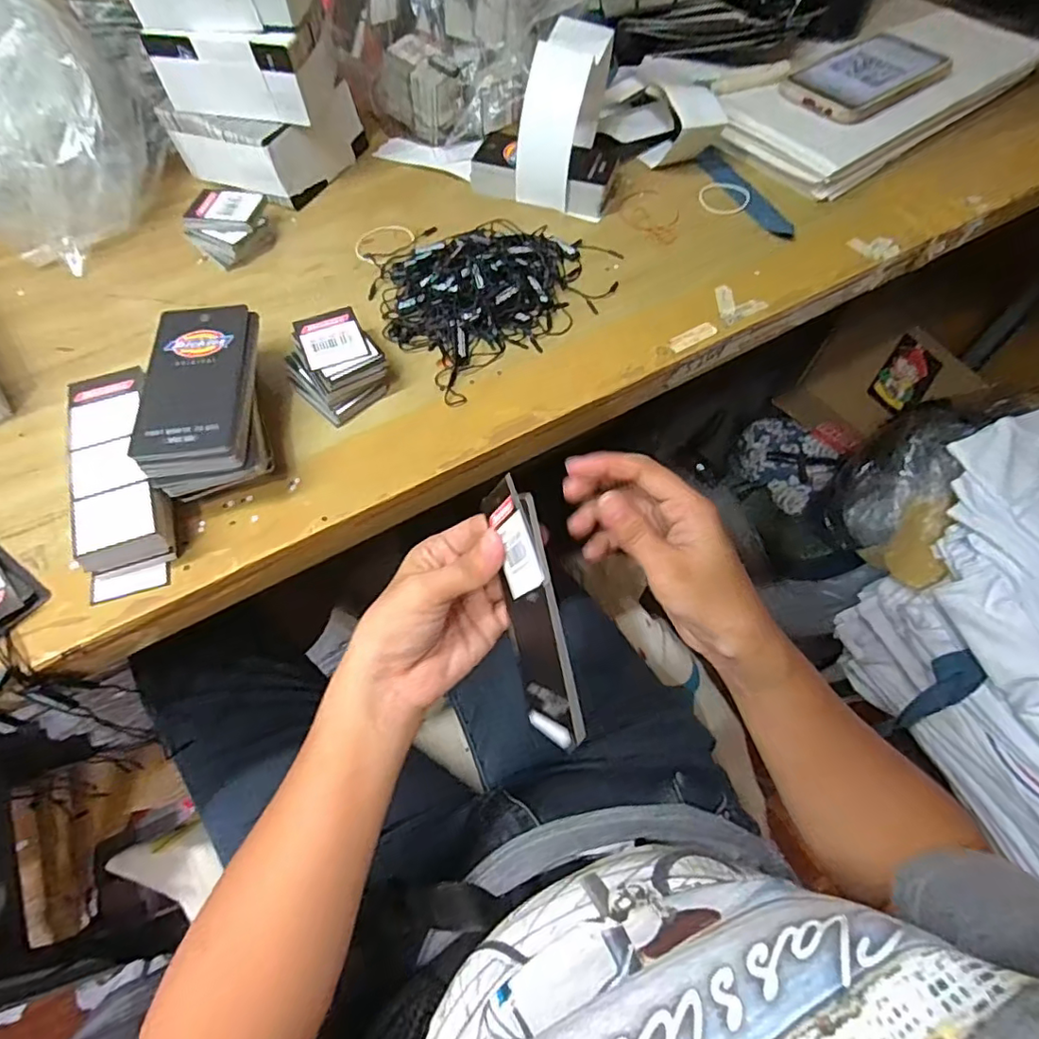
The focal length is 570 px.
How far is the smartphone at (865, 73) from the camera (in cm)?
49.7
